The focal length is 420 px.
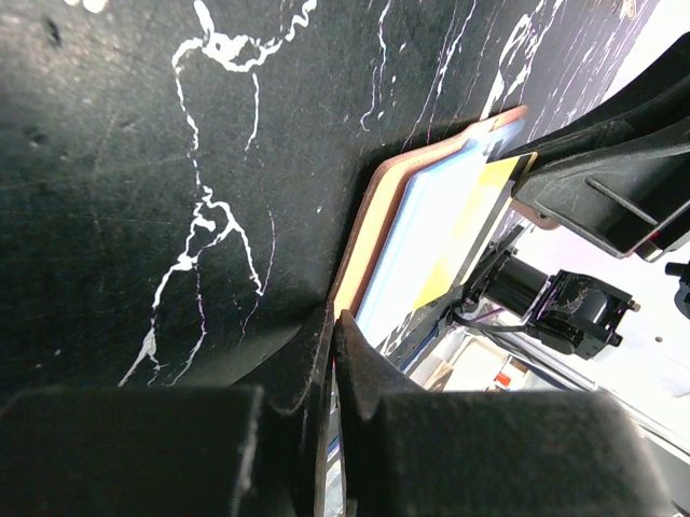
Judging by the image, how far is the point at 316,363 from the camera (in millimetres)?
92

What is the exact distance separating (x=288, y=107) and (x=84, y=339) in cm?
5.5

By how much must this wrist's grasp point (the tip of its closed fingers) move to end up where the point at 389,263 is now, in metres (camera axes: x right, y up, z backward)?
(0.021, 0.018, -0.002)

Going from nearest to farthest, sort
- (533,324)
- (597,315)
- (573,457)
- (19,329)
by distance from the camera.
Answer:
1. (573,457)
2. (19,329)
3. (597,315)
4. (533,324)

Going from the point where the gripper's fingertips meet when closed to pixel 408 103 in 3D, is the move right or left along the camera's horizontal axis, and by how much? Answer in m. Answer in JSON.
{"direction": "right", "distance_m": 0.022}

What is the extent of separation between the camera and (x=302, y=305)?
0.439 feet

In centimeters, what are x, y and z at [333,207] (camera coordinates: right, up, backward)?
(-0.1, 1.5, -11.6)

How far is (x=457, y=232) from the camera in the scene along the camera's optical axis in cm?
21.4

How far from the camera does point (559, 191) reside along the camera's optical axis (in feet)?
0.662

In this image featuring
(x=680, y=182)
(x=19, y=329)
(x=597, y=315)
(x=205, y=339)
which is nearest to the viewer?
(x=19, y=329)

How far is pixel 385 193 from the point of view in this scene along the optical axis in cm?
12.7

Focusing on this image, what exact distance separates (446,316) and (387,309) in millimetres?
289

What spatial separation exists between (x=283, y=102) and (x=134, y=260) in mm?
39

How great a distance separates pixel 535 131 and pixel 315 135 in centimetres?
26.6

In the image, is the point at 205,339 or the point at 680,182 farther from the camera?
the point at 680,182

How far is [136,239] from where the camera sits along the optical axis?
0.068m

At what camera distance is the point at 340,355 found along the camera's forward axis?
0.326 ft

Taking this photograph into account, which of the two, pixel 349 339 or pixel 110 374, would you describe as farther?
pixel 349 339

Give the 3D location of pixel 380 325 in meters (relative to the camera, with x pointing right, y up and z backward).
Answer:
(0.019, -0.029, -0.188)

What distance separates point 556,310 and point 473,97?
1.210 feet

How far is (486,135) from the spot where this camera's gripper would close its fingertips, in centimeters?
10.8

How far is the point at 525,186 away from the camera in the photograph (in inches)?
7.74

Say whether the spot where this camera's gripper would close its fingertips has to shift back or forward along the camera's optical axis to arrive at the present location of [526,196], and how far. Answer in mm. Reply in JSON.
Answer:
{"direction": "forward", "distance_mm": 51}

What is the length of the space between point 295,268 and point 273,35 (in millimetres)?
62

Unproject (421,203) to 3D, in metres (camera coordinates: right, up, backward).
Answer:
(0.028, 0.020, -0.144)

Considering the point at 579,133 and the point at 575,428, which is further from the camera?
the point at 579,133

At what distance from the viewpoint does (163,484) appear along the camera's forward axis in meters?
0.030
